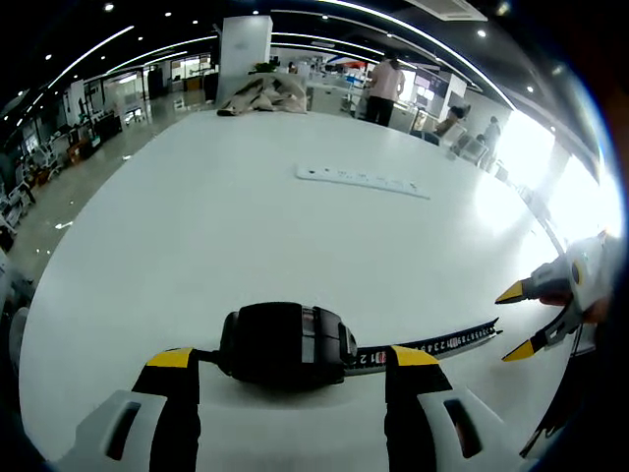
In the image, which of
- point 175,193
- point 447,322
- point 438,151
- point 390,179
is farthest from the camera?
point 438,151

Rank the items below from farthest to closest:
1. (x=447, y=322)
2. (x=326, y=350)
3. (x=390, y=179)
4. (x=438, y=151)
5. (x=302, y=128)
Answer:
(x=438, y=151) > (x=302, y=128) > (x=390, y=179) > (x=447, y=322) > (x=326, y=350)

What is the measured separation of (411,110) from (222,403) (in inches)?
144.60

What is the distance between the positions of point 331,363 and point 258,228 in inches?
7.66

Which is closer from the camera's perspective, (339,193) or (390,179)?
(339,193)

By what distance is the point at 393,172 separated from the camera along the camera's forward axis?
43.7 centimetres

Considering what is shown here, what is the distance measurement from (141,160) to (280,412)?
1.851 feet

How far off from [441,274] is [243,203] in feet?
0.998

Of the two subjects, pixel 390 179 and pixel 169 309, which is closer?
pixel 169 309

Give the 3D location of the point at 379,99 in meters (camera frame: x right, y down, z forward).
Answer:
(1.023, -1.935, 2.061)

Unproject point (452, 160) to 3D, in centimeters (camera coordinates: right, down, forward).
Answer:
(70.3, -40.8, 71.5)

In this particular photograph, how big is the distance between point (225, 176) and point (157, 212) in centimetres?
13.3

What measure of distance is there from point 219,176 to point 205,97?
556.3 cm

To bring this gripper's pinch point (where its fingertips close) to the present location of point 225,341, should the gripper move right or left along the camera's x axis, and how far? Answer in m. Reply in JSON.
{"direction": "left", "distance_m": 0.047}

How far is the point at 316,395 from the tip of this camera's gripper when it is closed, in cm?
7.0

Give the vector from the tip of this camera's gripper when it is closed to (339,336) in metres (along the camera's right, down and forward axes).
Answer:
(0.018, -0.010, -0.008)

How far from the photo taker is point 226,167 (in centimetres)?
35.1

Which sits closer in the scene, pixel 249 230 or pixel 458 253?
pixel 249 230

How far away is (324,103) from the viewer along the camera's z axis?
7.931 feet

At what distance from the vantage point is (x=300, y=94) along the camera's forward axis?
745 mm

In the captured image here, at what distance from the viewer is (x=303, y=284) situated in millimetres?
214

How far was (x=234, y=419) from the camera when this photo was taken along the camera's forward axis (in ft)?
0.392

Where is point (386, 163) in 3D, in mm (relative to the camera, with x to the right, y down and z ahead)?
(217, -215, 466)

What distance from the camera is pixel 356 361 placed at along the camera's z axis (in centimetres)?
15.8

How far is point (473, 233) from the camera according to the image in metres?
0.336

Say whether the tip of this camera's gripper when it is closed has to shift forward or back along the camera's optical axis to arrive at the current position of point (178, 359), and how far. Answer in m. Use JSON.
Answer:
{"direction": "back", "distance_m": 0.037}

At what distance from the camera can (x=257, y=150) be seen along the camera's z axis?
0.413 metres
